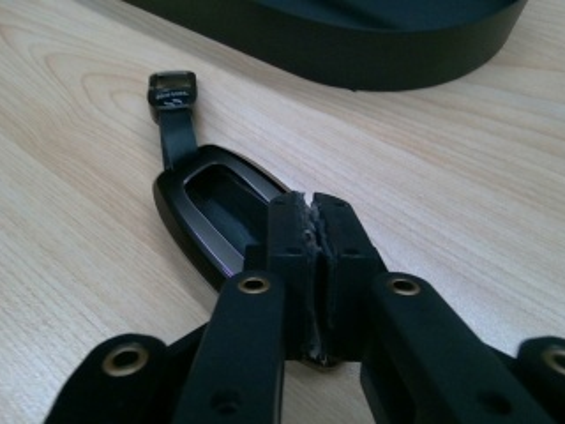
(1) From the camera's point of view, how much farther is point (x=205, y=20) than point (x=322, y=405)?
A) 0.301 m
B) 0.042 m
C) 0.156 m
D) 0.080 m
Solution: D) 0.080 m
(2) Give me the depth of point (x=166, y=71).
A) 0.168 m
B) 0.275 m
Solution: A) 0.168 m
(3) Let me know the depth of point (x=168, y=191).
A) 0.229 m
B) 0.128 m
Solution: B) 0.128 m
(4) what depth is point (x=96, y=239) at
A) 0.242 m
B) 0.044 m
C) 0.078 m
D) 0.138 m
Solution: D) 0.138 m
